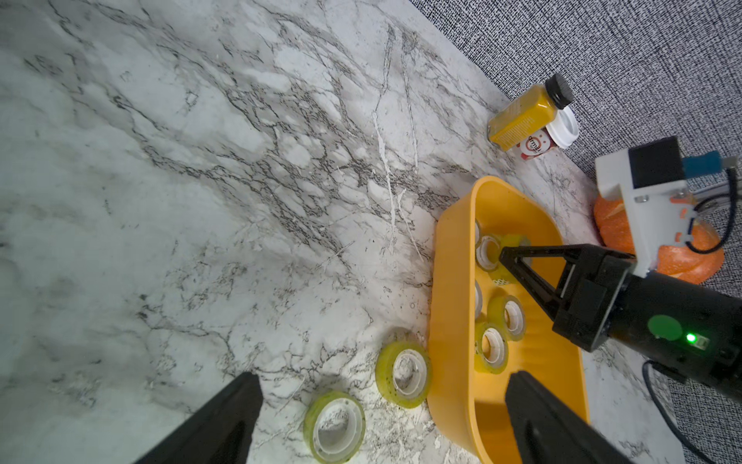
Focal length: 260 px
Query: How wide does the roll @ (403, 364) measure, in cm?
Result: 4.8 cm
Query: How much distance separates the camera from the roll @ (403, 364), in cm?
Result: 22.8 cm
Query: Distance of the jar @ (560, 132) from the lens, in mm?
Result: 372 mm
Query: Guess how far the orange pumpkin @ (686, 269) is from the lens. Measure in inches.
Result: 16.7 in
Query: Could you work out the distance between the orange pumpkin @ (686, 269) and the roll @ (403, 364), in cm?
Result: 52.4 cm
